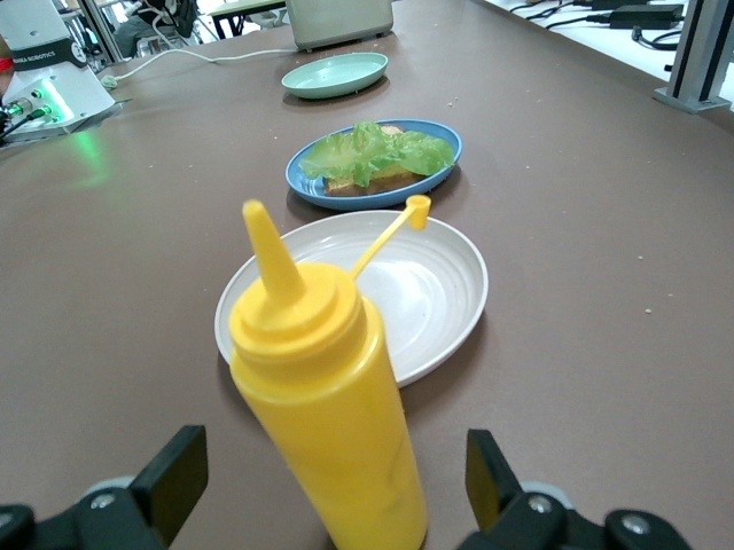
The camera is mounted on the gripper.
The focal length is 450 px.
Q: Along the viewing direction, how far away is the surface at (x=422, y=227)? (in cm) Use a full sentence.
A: The surface at (x=422, y=227) lies at roughly 19.3 cm from the camera.
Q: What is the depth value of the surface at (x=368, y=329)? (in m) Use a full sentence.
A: The distance from the camera to the surface at (x=368, y=329) is 0.125 m.
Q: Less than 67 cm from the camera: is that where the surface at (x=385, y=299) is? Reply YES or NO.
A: YES.
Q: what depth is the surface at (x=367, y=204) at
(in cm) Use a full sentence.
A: Measured from the camera, the surface at (x=367, y=204) is 43.4 cm away.
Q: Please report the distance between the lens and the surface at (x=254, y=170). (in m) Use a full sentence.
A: From the viewpoint of this photo, the surface at (x=254, y=170) is 0.585 m away.
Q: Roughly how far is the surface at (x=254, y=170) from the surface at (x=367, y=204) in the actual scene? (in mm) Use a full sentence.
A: The surface at (x=254, y=170) and the surface at (x=367, y=204) are 225 mm apart.
